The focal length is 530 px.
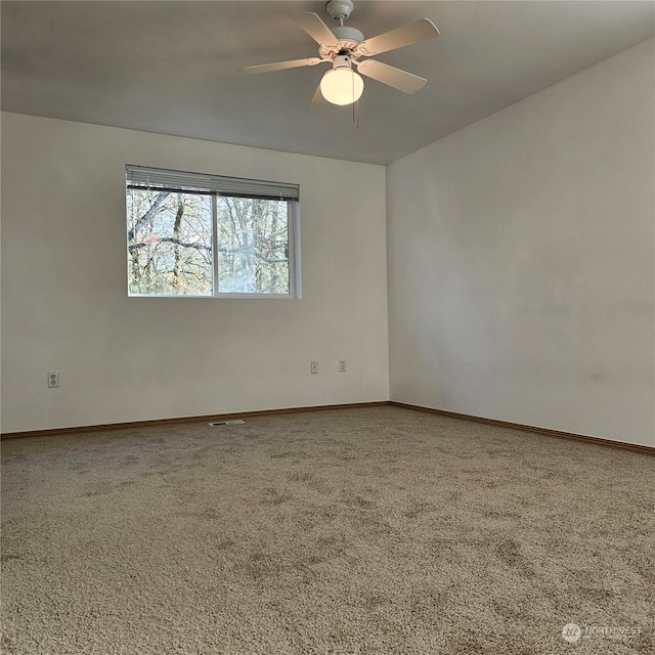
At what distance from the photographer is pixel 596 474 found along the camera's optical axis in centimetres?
249

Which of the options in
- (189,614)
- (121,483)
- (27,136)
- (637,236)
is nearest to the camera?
(189,614)

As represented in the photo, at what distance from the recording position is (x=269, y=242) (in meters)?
4.70

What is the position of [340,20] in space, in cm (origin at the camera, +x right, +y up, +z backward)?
(6, 146, -255)

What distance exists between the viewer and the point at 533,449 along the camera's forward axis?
3025mm

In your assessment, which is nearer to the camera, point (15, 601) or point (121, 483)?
point (15, 601)

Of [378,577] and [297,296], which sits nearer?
[378,577]

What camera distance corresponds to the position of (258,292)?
463 cm

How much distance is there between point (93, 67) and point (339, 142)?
1987mm

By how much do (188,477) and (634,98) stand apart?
3.11m

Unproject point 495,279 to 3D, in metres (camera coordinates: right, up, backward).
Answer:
(1.23, 0.35, -3.90)

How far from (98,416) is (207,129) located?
2.29m

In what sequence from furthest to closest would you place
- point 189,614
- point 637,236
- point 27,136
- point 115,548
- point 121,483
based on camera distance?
point 27,136 → point 637,236 → point 121,483 → point 115,548 → point 189,614

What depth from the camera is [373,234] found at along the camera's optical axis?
16.6 feet

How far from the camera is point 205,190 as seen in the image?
4.40 m

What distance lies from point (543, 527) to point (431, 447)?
4.35 feet

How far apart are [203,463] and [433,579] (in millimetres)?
1682

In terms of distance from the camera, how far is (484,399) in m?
3.99

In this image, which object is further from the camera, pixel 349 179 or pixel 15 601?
pixel 349 179

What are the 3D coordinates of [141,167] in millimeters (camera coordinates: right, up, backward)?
(-1433, 1236, -4121)

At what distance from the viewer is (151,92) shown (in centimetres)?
342

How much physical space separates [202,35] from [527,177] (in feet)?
7.35

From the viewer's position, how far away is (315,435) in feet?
11.6
